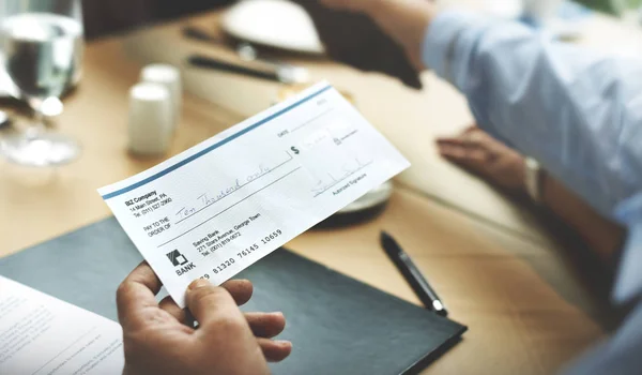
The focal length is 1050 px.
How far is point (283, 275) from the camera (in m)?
0.871
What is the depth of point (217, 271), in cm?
70.2
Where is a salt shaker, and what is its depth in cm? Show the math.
Pixel: (150, 119)
Endpoints: (150, 84), (150, 154)
Span in the image = 154 - 84 = 70 px
Physical span ≈ 6.9 cm
Distance from the camera = focal length * physical span / span in the image = 1050 * 6.9 / 70 = 103.5 cm
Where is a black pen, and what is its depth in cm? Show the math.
Pixel: (412, 274)
Endpoints: (381, 233), (443, 315)
Span in the image = sqrt((443 - 381)^2 + (315 - 233)^2) = 103 px
Physical span ≈ 8.8 cm
Distance from the camera = focal length * physical span / span in the image = 1050 * 8.8 / 103 = 89.7 cm
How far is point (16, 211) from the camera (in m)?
0.905
